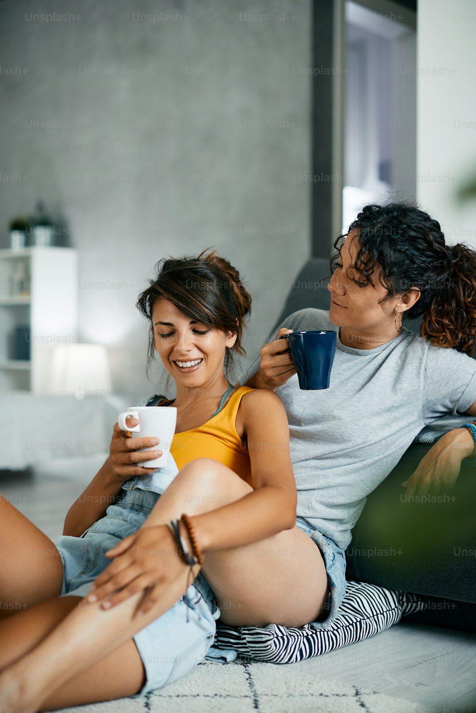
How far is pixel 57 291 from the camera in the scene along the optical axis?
536 cm

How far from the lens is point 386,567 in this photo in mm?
1608

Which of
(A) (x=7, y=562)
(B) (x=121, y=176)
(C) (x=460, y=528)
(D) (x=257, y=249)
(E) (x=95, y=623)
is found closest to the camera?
(E) (x=95, y=623)

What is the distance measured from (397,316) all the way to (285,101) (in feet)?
8.72

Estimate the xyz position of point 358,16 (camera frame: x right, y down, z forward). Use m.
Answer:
(0.66, -1.88, 3.87)

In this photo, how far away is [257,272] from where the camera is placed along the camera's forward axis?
4055 millimetres

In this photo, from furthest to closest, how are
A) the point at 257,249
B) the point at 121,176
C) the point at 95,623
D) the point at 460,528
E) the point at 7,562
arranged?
the point at 121,176 > the point at 257,249 > the point at 460,528 > the point at 7,562 > the point at 95,623

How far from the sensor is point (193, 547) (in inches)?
42.8

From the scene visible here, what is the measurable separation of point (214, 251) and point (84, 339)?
3.82m

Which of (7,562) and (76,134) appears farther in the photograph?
(76,134)

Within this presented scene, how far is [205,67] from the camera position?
4.34 m

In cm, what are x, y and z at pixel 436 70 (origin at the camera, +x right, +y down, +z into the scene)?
(80, -116, 284)

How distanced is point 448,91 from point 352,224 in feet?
4.90

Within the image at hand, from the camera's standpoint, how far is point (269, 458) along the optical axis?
1.29m

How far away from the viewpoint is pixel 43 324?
536cm

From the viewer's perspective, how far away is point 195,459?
1.25m

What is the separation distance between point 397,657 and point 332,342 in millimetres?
692

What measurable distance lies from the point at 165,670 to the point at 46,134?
17.0 ft

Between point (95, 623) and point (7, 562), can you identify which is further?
point (7, 562)

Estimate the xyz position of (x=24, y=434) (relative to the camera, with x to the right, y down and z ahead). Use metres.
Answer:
(-1.25, 0.46, 4.08)

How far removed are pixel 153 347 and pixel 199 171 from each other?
118 inches

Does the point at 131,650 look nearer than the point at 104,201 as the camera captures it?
Yes

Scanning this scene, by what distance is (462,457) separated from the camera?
4.81ft
